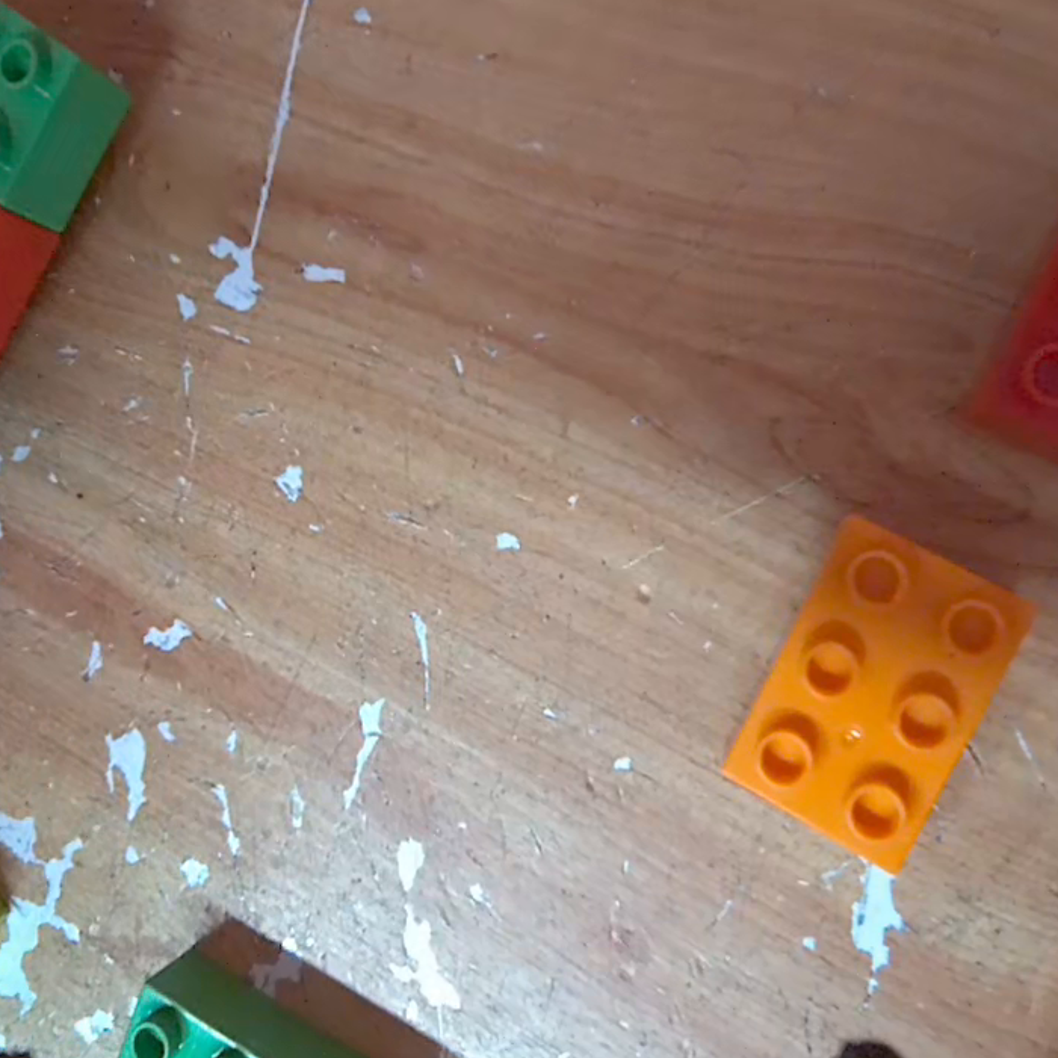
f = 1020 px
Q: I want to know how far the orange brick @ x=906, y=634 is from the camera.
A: Approximately 6.7 in.
